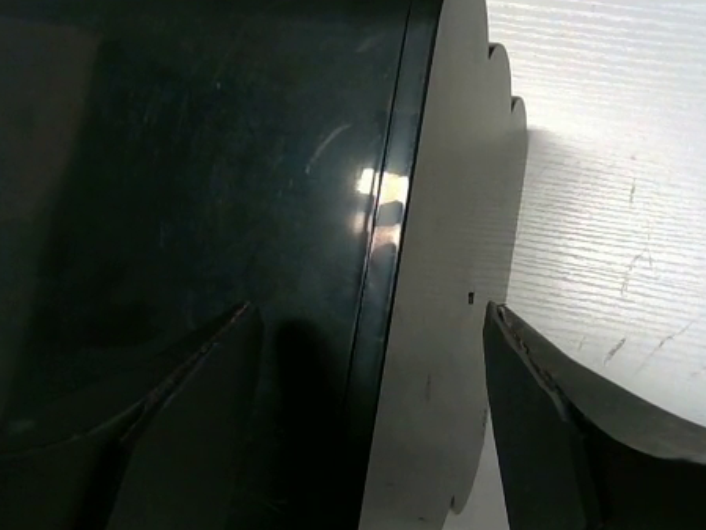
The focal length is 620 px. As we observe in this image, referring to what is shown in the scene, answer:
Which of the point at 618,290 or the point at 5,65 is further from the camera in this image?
the point at 618,290

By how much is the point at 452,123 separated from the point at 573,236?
6.46 inches

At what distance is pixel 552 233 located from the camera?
0.315 metres

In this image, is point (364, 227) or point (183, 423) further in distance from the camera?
point (364, 227)

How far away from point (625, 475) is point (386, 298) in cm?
9.4

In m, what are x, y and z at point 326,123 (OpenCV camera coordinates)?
(-0.007, -0.037, 0.162)

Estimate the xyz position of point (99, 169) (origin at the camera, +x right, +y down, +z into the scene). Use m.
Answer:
(-0.076, -0.029, 0.190)

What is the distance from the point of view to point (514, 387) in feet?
0.361

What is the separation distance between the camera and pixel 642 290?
29.7cm

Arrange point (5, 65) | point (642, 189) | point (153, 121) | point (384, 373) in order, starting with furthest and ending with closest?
point (642, 189), point (5, 65), point (153, 121), point (384, 373)

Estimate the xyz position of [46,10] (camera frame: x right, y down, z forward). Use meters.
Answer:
(-0.101, -0.084, 0.207)

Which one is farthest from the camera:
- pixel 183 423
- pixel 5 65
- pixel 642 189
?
pixel 642 189

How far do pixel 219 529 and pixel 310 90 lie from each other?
0.353ft

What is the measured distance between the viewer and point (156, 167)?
18.2cm

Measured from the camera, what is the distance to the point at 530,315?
0.316m

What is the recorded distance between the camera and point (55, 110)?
20.0 cm

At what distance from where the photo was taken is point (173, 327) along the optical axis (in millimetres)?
174

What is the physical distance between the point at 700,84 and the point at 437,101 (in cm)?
21.0

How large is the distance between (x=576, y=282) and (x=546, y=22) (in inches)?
5.62

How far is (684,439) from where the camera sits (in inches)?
2.72

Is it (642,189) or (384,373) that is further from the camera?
(642,189)

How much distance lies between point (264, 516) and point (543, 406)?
0.094 metres

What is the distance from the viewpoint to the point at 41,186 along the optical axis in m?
0.198
